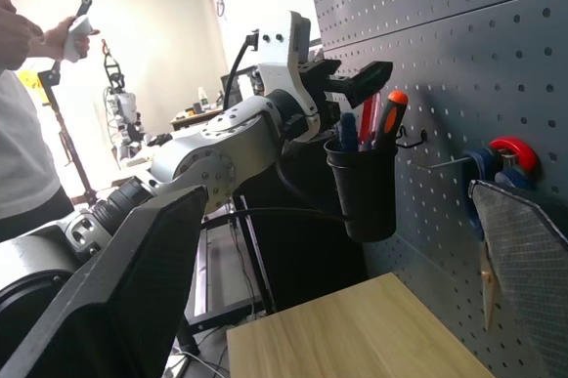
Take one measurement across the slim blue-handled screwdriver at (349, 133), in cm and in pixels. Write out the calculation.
Real size ≈ 4.1 cm
Endpoints: (349, 112), (349, 151)
Apparent size = 151 − 112 = 39 px
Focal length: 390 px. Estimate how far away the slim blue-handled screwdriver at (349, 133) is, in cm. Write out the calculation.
Distance from the camera = focal length × real size / apparent size = 390 × 4.1 / 39 = 41.0 cm
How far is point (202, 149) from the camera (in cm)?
29.0
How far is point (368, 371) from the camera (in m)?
0.475
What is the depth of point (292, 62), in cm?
33.6
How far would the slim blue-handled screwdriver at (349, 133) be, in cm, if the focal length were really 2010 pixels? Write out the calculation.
Distance from the camera = focal length × real size / apparent size = 2010 × 4.1 / 39 = 211.3 cm
